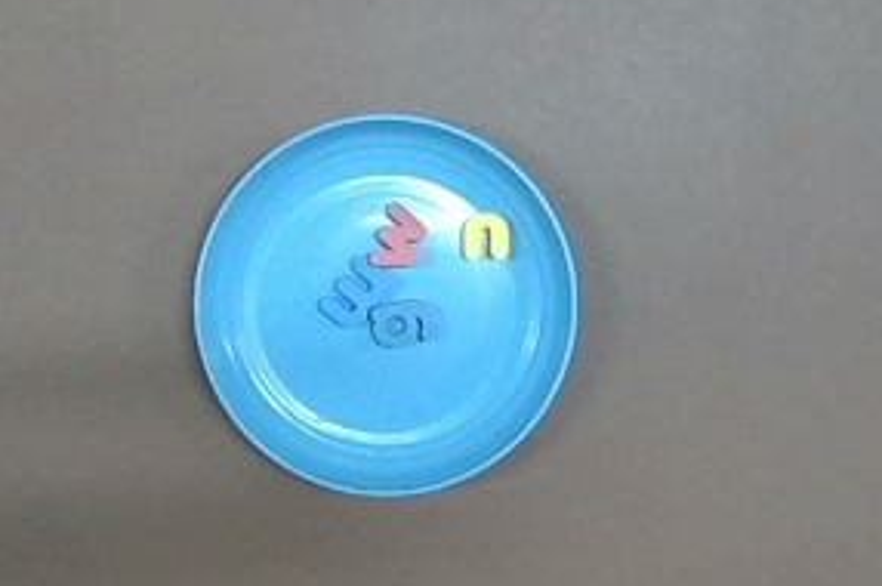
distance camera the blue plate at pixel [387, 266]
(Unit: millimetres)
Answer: 632 mm
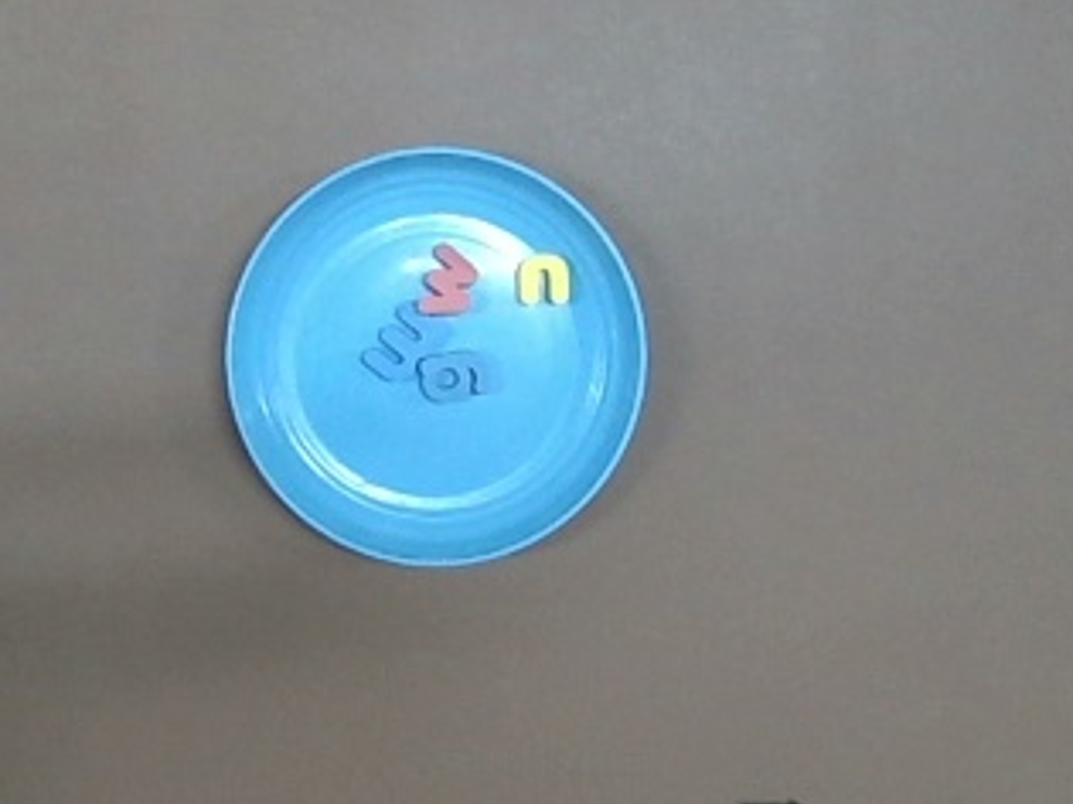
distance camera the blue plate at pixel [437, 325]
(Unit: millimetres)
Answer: 638 mm
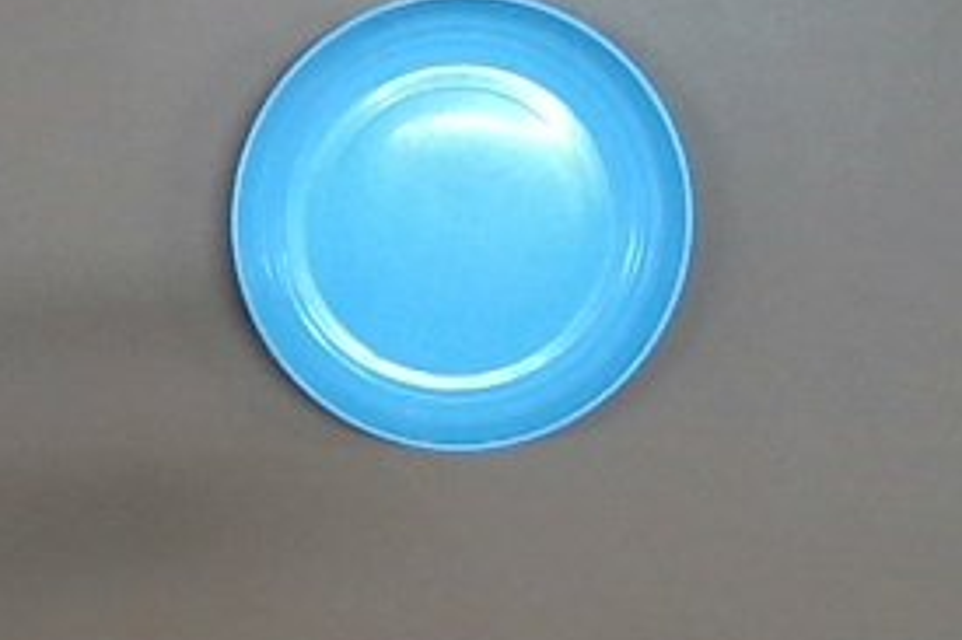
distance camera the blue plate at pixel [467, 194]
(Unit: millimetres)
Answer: 597 mm
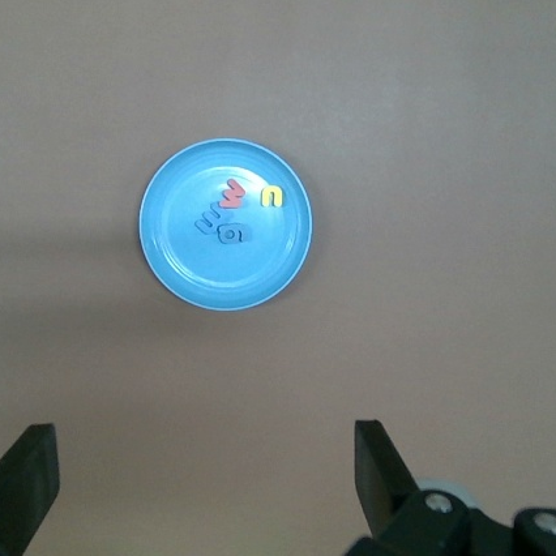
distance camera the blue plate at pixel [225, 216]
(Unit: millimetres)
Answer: 595 mm
